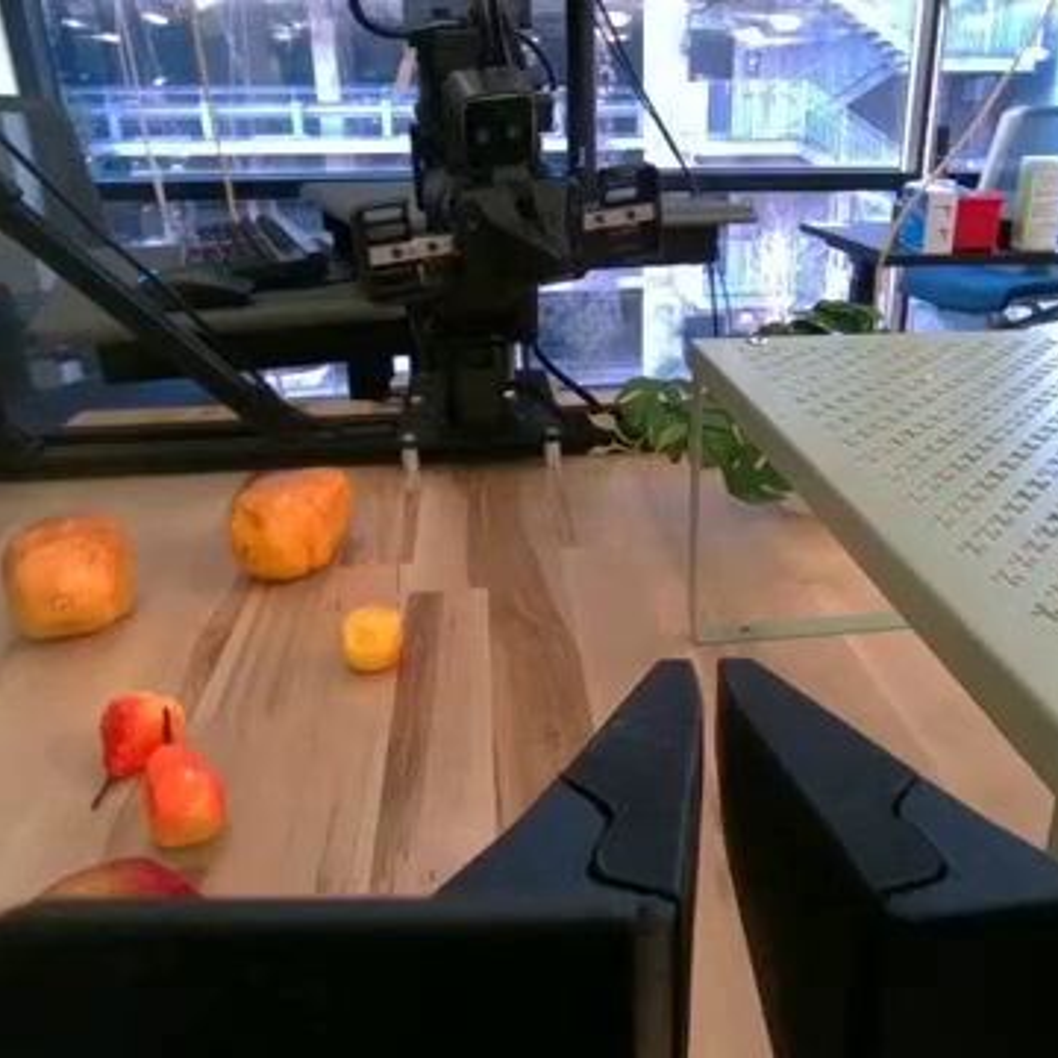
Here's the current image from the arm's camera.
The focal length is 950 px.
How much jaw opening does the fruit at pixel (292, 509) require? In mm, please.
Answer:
about 63 millimeters
